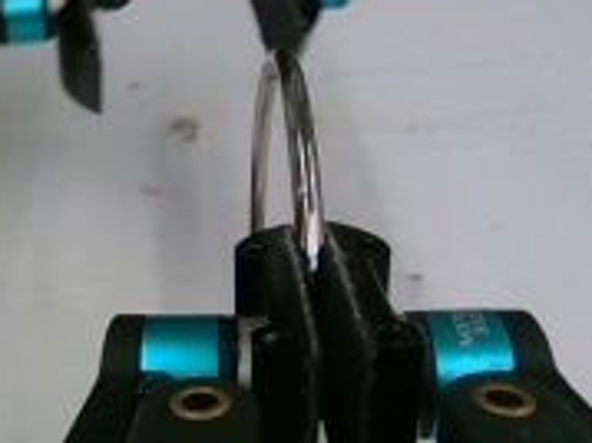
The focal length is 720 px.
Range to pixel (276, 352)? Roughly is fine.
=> 83 mm.
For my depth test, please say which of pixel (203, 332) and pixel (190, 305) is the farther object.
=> Pixel (190, 305).
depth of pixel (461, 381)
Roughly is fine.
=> 75 mm.
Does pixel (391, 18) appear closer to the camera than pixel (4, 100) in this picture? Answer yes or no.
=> No.
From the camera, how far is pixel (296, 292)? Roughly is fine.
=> 97 mm.
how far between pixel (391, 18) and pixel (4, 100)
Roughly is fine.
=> 263 mm.
